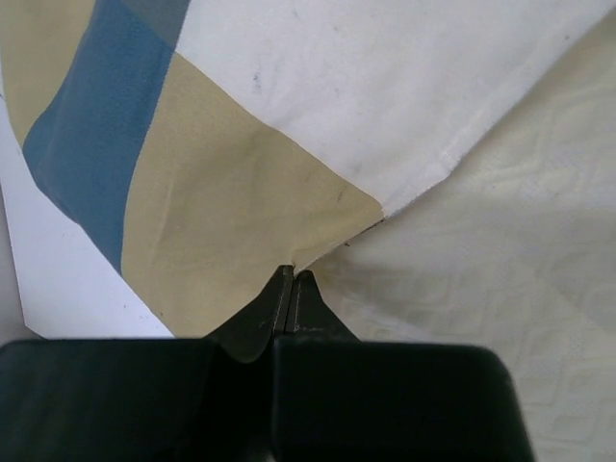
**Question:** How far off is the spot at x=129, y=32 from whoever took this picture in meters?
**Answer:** 0.182

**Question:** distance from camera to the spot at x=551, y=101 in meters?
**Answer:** 0.107

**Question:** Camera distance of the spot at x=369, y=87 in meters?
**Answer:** 0.130

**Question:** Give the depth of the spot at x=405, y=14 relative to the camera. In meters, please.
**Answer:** 0.119

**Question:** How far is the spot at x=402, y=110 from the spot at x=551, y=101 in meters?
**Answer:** 0.043

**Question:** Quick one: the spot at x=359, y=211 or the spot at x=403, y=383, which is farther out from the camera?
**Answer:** spot at x=359, y=211

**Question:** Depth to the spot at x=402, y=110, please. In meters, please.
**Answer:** 0.127

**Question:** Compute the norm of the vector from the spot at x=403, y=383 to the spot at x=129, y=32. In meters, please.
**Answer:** 0.210

